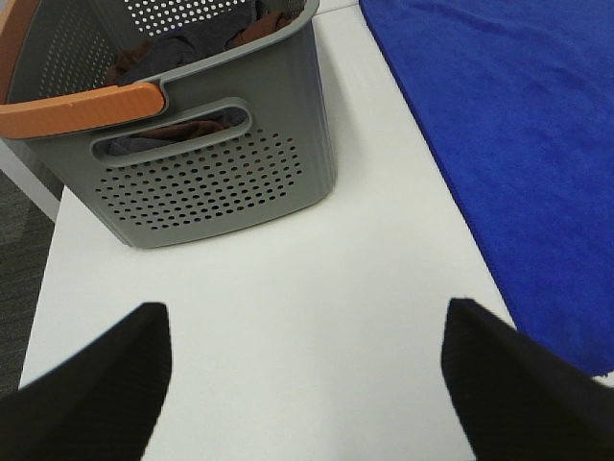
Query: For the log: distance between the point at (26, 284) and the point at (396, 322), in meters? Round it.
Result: roughly 1.43 meters
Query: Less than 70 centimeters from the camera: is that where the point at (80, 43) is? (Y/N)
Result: Y
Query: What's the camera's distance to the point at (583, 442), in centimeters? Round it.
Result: roughly 7 centimeters
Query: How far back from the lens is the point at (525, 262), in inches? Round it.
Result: roughly 15 inches
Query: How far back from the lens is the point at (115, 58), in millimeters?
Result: roughly 625 millimeters
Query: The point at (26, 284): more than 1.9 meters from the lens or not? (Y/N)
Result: N
